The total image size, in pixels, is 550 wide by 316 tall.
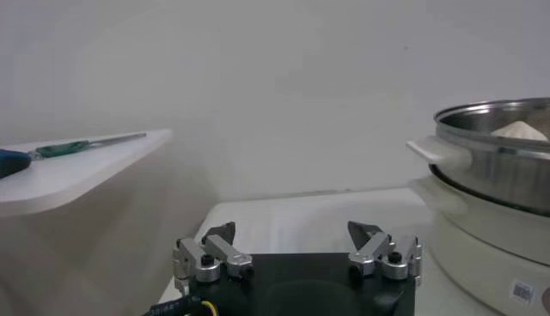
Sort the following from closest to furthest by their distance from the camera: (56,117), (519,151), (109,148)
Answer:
(519,151) < (109,148) < (56,117)

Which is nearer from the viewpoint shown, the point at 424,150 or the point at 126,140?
the point at 424,150

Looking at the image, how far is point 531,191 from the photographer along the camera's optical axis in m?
0.270

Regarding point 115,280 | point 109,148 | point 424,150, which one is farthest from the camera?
point 115,280

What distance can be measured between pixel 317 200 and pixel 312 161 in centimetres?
9.4

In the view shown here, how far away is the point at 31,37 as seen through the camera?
2.014 feet

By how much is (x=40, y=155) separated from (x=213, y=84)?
34.4 centimetres

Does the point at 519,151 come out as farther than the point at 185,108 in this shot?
No

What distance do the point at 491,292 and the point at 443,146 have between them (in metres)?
0.179

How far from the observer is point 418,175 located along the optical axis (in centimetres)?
69.5

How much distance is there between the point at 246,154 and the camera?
0.690 m

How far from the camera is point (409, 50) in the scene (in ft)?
1.998

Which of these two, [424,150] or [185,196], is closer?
[424,150]

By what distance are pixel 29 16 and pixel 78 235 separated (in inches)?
21.40

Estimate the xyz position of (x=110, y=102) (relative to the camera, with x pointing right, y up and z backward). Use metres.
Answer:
(-0.391, 0.136, -0.655)

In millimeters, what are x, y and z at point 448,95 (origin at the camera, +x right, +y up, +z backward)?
(388, 148, -637)

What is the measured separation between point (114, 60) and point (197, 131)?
0.777ft

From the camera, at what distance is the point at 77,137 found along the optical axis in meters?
0.682

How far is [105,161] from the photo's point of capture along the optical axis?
0.390 metres

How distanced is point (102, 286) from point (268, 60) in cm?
79.7

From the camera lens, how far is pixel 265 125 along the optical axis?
66.6cm

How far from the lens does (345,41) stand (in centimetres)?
60.5

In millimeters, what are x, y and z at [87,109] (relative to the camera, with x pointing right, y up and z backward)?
(-450, 121, -661)
